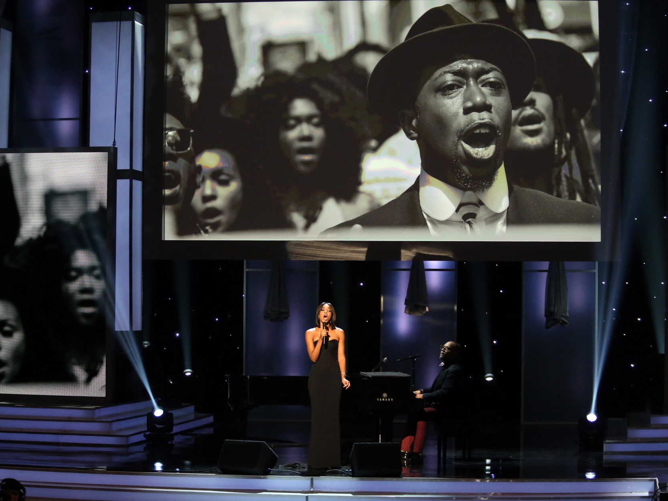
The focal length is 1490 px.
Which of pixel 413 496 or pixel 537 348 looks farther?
pixel 537 348

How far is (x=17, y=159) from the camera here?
615 inches

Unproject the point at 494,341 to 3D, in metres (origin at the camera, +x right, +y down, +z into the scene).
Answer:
(2.13, 1.21, 19.87)

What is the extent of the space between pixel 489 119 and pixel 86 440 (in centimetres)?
504

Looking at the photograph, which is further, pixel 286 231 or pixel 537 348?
pixel 537 348

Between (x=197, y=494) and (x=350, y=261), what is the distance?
9.44 m

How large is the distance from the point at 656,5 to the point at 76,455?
773 cm

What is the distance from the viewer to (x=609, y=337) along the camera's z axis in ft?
60.2

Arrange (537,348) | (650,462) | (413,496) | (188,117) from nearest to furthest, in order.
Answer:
(413,496) → (650,462) → (188,117) → (537,348)

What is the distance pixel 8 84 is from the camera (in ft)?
57.3

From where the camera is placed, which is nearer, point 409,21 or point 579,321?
point 409,21

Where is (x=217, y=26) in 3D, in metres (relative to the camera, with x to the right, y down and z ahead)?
(-1.21, -2.34, 15.61)

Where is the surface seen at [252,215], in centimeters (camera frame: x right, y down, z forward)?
(-83, -35, 1524)

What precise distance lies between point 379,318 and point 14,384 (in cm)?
625

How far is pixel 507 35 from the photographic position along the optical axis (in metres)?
14.9

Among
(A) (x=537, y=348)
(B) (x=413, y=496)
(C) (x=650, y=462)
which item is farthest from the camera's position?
(A) (x=537, y=348)

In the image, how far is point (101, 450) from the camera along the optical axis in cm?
1408

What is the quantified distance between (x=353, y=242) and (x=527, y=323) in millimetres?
5781

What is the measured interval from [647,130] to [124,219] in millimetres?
5937

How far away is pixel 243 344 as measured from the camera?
20.4 meters

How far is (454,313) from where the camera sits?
66.6 feet

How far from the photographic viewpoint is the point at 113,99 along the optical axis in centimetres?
1715

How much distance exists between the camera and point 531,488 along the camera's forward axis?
450 inches
